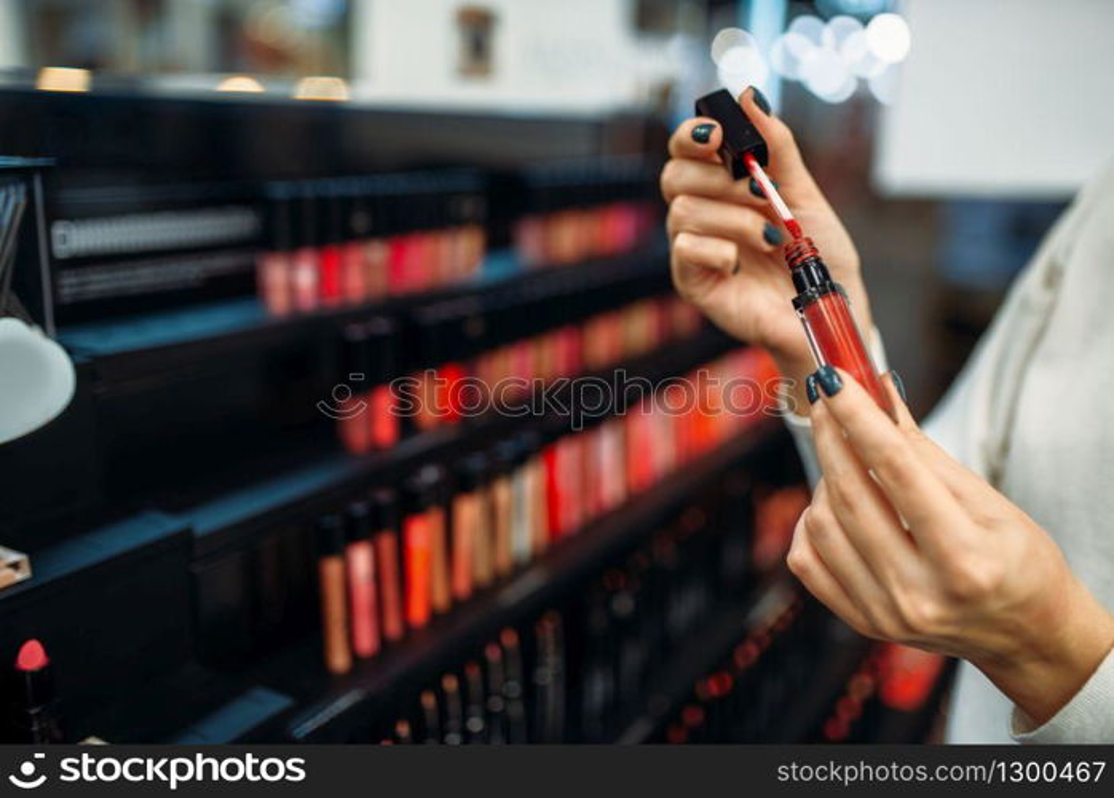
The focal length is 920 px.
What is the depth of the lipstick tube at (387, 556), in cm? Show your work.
Opposite edges: (383, 490), (394, 641)
Actual size ≈ 14.6 cm
Size in the image = sqrt((394 - 383)^2 + (641 - 490)^2) = 151 px
Distance = focal length * actual size / size in the image = 920 * 14.6 / 151 = 89.0 cm
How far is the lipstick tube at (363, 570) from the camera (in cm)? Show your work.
Opposite edges: (356, 502), (367, 658)
Actual size ≈ 14.5 cm
Size in the image = sqrt((367 - 356)^2 + (658 - 502)^2) = 156 px
Distance = focal length * actual size / size in the image = 920 * 14.5 / 156 = 85.5 cm
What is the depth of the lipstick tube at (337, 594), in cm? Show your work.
Opposite edges: (327, 515), (339, 675)
Actual size ≈ 14.4 cm
Size in the image = sqrt((339 - 327)^2 + (675 - 515)^2) = 160 px
Distance = focal length * actual size / size in the image = 920 * 14.4 / 160 = 82.8 cm
